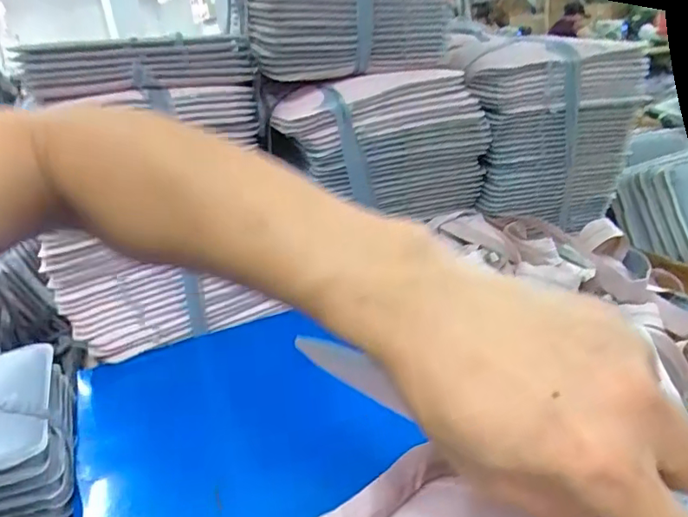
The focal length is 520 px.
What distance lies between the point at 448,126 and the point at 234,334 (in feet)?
1.500

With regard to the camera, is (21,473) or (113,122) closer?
(113,122)

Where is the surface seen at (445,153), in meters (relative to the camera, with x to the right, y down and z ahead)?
(0.162, -0.166, 0.831)

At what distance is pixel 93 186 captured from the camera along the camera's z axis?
0.256m

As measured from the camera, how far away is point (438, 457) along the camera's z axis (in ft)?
1.521

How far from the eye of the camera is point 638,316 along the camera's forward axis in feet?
2.433

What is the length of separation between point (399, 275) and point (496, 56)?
897mm

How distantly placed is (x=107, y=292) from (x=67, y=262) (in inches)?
2.46

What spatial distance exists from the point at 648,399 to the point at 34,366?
620 mm

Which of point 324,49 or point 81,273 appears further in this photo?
point 324,49

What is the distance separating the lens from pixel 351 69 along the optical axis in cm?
79.9

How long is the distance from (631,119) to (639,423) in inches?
36.56

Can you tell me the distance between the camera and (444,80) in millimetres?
824

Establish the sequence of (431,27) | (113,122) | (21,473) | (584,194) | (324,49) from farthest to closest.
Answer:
1. (584,194)
2. (431,27)
3. (324,49)
4. (21,473)
5. (113,122)

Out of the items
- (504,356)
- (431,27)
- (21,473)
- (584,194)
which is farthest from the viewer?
(584,194)

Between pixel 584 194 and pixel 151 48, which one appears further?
pixel 584 194

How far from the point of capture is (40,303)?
92.7 cm

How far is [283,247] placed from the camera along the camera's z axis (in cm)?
23.1

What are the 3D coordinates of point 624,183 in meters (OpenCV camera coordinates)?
(0.624, -0.167, 1.166)

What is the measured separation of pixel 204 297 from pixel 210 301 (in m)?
0.011

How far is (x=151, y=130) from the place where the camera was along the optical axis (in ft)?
0.877

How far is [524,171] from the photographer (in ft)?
2.941

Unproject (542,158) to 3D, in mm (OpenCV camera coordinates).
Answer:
(340, -171, 894)
